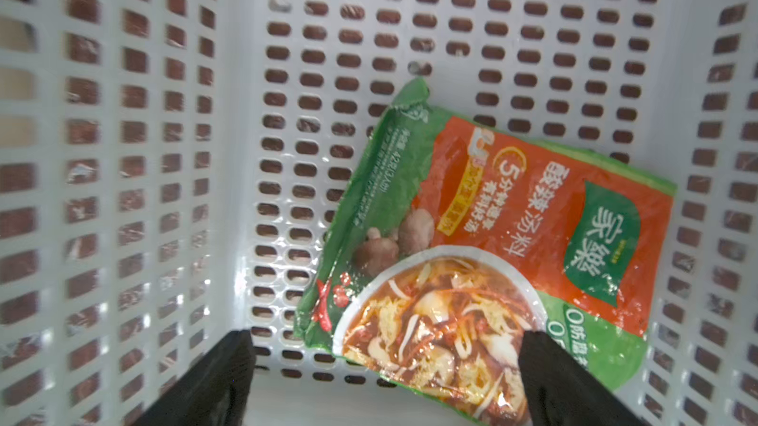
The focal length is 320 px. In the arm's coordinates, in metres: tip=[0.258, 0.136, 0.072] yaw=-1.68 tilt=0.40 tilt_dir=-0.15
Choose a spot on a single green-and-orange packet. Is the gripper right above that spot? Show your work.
Single green-and-orange packet: pixel (479, 255)
Where the gripper would land: (384, 285)
Gap right in the picture ~ 0.042 m
Gap up in the picture ~ 0.011 m
Picture right, in the arm's axes = (cos(yaw), sin(yaw)) = (cos(-1.68), sin(-1.68)) = (-0.109, -0.994)
Picture up, in the arm's axes = (-sin(yaw), cos(yaw)) = (0.994, -0.109)
Move = gap right * picture right + gap up * picture up = 0.042 * (-0.109, -0.994) + 0.011 * (0.994, -0.109) = (0.006, -0.043) m
Goal = tip + move = (0.258, 0.136) + (0.006, -0.043) = (0.264, 0.093) m
Length of the move = sqrt(0.006**2 + (-0.043)**2) = 0.043 m
Lined up (within 0.02 m)? 0.043 >= 0.02, so no
